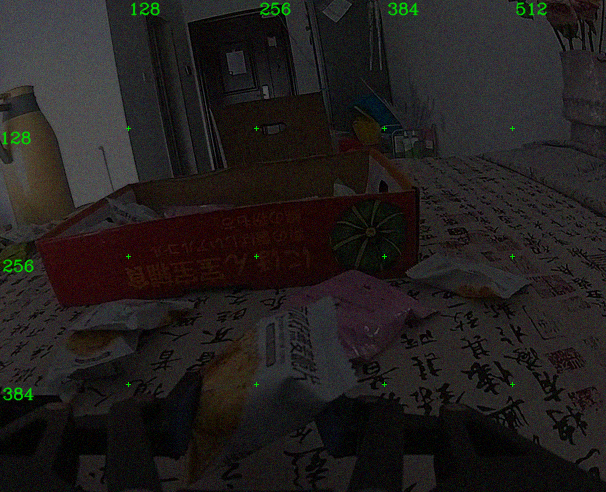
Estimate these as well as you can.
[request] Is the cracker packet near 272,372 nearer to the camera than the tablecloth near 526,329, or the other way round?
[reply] The cracker packet.
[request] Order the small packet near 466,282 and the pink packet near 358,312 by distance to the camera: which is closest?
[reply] The pink packet.
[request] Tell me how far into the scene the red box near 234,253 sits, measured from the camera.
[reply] Approx. 30.5 centimetres.
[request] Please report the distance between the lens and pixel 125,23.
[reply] Approx. 265.9 centimetres.
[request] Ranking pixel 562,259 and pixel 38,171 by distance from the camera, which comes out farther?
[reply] Pixel 38,171.
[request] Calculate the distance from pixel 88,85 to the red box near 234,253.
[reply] Approx. 294.8 centimetres.
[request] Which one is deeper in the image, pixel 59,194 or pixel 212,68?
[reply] Pixel 212,68.
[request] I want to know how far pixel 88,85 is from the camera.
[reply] Approx. 252.1 centimetres.
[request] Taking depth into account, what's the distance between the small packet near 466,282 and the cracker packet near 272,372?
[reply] Approx. 20.2 centimetres.
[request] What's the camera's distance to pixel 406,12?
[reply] Approx. 214.3 centimetres.
